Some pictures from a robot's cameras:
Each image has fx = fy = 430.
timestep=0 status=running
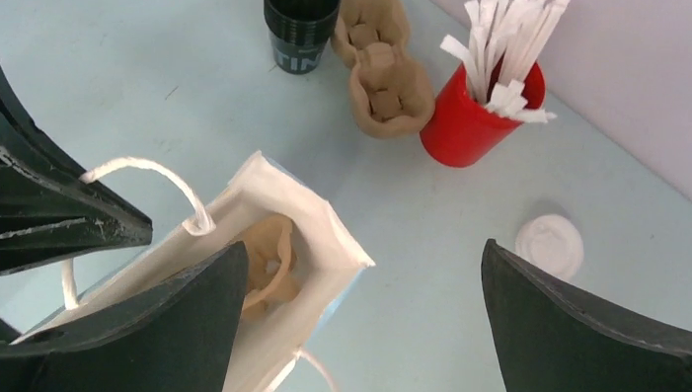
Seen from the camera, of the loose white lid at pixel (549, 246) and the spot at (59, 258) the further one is the loose white lid at pixel (549, 246).
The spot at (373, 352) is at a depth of 519 mm.
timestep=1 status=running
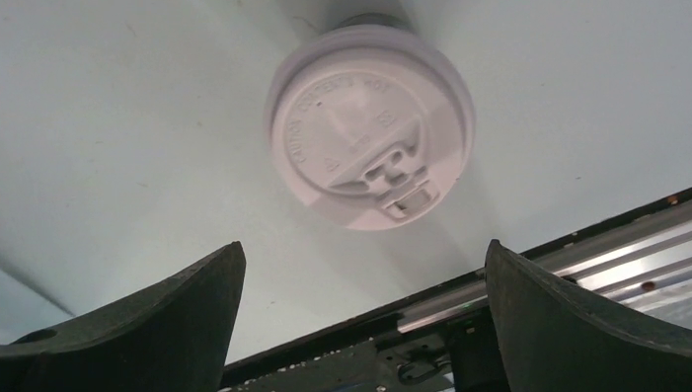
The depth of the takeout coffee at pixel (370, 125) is 168 mm.
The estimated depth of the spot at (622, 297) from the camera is 356 mm.
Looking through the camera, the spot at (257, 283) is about 384 mm away.
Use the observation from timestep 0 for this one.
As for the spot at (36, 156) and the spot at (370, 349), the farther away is the spot at (370, 349).
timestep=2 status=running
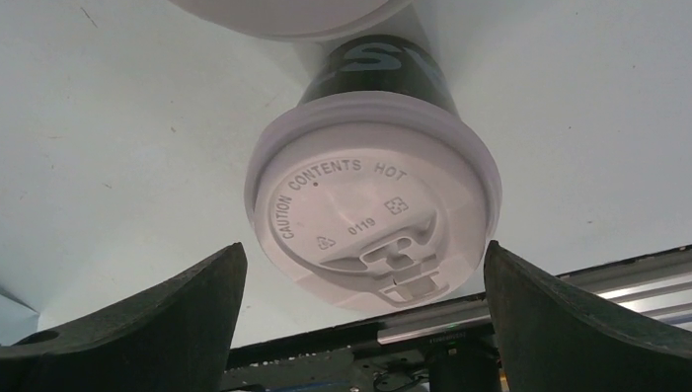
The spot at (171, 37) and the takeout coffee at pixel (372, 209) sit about 146 mm from each other.
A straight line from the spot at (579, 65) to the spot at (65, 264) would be 394 mm long.
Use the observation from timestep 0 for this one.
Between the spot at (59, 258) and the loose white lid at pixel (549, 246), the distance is 552 mm.
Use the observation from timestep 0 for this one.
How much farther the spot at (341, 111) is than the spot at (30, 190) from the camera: 398 mm.
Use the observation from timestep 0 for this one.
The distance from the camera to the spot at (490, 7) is 436 mm.
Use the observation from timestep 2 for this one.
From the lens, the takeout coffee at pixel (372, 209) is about 135 mm away.
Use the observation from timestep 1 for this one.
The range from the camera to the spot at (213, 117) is 287 mm.
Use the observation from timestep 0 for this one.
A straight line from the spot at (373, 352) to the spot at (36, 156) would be 420 mm long.
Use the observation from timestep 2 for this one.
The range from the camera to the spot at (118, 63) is 225 mm.
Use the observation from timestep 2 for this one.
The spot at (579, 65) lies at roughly 199 mm from the camera.
